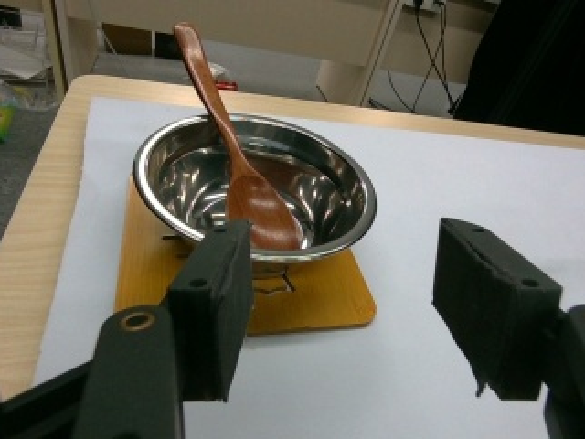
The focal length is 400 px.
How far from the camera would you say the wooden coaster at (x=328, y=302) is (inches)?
9 inches
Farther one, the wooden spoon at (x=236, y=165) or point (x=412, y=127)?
Point (x=412, y=127)
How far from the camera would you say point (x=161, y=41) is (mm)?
2074 millimeters
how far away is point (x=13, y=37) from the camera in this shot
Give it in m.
1.72 meters
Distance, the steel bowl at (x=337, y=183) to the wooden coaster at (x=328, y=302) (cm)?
8 centimeters
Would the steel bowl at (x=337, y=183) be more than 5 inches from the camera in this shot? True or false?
True
